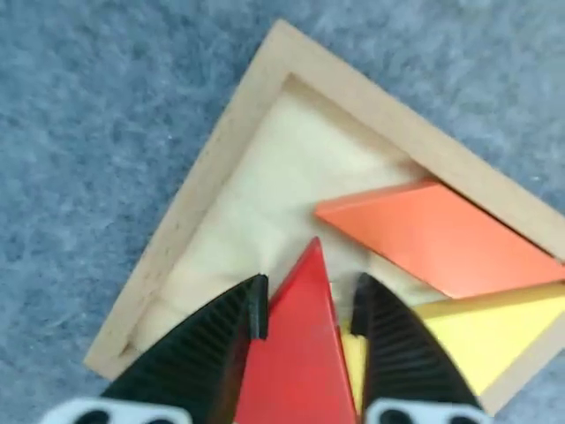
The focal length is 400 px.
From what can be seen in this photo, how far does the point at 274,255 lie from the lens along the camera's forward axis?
134 mm

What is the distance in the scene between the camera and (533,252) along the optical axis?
0.402 feet

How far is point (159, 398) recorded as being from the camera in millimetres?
80

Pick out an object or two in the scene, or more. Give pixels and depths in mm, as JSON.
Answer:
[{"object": "yellow triangle", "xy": [468, 328], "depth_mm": 130}, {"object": "square wooden tray", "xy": [201, 206], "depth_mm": 127}, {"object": "red triangle", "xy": [296, 354], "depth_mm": 134}, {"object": "orange parallelogram", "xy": [433, 239], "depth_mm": 123}]

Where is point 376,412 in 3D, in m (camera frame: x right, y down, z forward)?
(0.018, 0.039, 0.076)

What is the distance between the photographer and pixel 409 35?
4.45 inches

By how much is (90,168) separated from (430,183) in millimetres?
106

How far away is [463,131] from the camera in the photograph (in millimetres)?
120

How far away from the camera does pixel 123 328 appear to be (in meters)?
0.140

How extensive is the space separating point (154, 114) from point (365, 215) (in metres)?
0.072

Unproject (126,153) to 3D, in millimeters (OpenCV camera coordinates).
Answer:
(-48, -17, 127)

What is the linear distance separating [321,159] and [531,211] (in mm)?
64

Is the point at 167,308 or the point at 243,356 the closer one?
the point at 243,356

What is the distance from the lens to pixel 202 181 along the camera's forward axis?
0.125 metres

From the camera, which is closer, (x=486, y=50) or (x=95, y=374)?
(x=486, y=50)

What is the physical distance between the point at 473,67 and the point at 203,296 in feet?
0.364

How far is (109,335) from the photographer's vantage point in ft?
0.465
